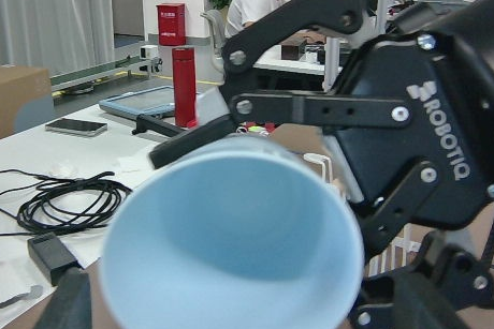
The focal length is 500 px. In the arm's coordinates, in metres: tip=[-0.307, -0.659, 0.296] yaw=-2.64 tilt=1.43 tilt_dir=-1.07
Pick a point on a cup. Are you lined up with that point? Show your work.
Cup: at (233, 253)
Spot straight below the gripper: (247, 283)
Error right in the image ≈ -0.002 m
Error up in the image ≈ 0.052 m
Image right, in the arm's axes = (cos(yaw), sin(yaw)) = (cos(-2.64), sin(-2.64)) = (-0.877, -0.481)
Image up, in the arm's axes = (-sin(yaw), cos(yaw)) = (0.481, -0.877)
Move = error right · image right + error up · image up = -0.002 · (-0.877, -0.481) + 0.052 · (0.481, -0.877) = (0.027, -0.045) m
New position = tip + move = (-0.307, -0.659) + (0.027, -0.045) = (-0.280, -0.704) m
Length of the move = √(0.027² + (-0.045)²) = 0.052 m
Lined up (within 0.02 m)? 0.052 ≥ 0.02, so no
